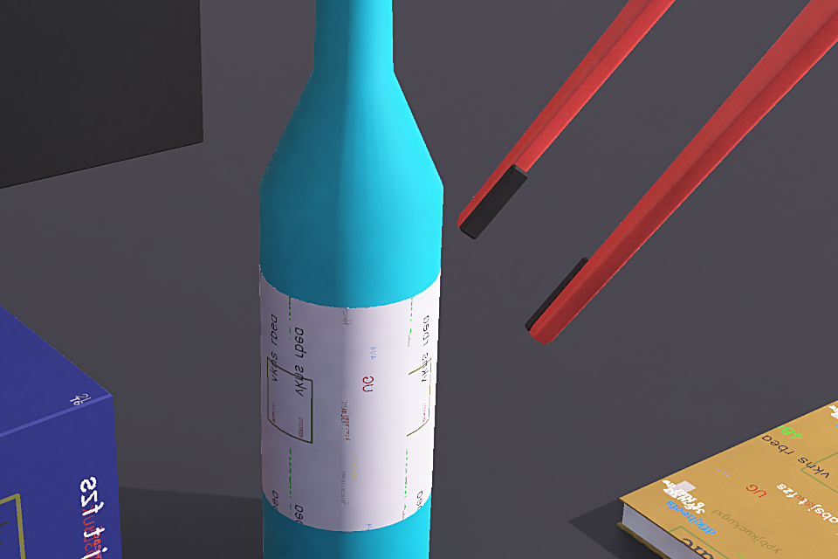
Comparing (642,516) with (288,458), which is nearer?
(288,458)

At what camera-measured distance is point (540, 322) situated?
0.41 metres

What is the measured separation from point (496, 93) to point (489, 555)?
0.55m

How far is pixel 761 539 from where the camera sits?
2.806 ft

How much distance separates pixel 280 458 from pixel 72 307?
0.29 metres

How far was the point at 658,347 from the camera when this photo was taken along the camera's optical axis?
103.8 centimetres

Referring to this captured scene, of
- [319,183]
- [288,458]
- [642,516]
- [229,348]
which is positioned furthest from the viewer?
[229,348]

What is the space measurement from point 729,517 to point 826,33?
512 mm

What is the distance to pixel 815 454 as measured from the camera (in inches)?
36.17

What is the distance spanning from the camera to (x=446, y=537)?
2.873ft

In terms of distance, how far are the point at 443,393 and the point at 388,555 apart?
178mm

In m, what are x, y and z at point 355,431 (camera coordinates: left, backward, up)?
(0.026, -0.786, -0.063)

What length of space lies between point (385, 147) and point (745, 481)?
273 mm

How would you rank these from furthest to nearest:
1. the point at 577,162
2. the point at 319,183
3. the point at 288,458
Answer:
the point at 577,162, the point at 288,458, the point at 319,183

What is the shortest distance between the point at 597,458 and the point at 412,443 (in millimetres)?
164

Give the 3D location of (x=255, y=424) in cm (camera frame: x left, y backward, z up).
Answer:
(8.3, -95.6, -7.4)

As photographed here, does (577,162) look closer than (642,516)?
No

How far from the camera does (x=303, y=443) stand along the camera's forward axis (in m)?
0.79

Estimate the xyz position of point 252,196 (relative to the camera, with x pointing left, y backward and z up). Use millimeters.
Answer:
(105, -1191, 53)

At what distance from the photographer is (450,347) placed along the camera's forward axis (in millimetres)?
1031

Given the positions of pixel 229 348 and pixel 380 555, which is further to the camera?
pixel 229 348

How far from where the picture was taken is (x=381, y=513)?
2.656 feet

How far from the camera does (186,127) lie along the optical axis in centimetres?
91.4
